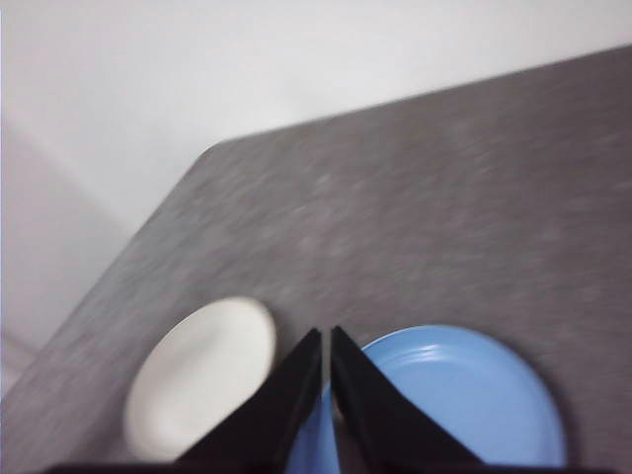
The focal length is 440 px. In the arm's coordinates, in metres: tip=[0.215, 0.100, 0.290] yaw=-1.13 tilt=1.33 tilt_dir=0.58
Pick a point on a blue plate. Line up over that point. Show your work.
Blue plate: pixel (464, 396)
Going straight down, the gripper lands: below the image
Error right in the image ≈ -0.010 m
Error up in the image ≈ 0.138 m
Image right, in the arm's axes = (cos(yaw), sin(yaw)) = (cos(-1.13), sin(-1.13)) = (0.427, -0.904)
Image up, in the arm's axes = (-sin(yaw), cos(yaw)) = (0.904, 0.427)
Move = error right · image right + error up · image up = -0.010 · (0.427, -0.904) + 0.138 · (0.904, 0.427) = (0.120, 0.068) m
Target = tip + move = (0.215, 0.100) + (0.120, 0.068) = (0.335, 0.168) m
Distance to move = √(0.120² + 0.068²) = 0.138 m
Lined up already (within 0.02 m)? 0.138 ≥ 0.02, so no
